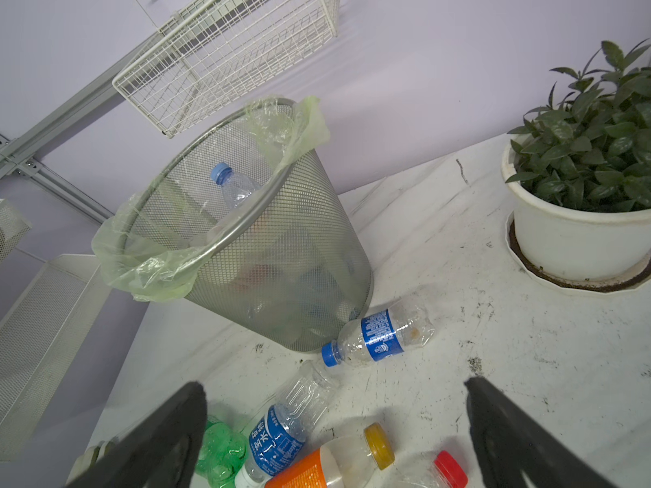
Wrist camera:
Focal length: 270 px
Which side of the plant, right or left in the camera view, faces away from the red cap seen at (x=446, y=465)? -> right
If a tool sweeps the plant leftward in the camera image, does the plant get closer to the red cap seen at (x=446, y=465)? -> yes
